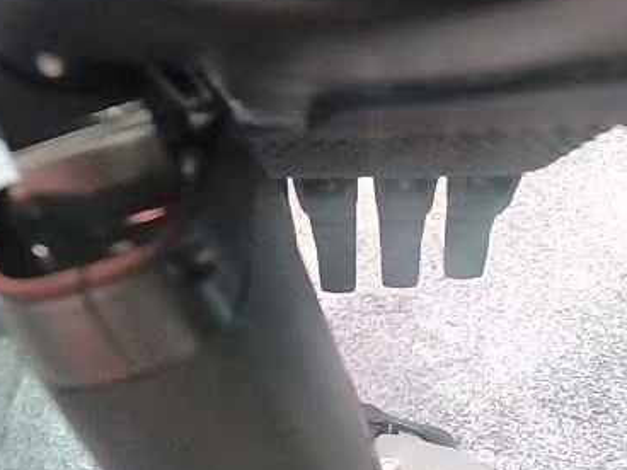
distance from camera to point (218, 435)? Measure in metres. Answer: 0.067 metres
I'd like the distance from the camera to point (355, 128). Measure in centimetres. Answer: 6.4 centimetres
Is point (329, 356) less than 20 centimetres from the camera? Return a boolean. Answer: true
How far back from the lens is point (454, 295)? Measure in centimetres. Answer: 59.6 centimetres
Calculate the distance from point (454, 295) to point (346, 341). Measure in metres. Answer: 0.139 metres
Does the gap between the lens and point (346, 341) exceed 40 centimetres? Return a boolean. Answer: true
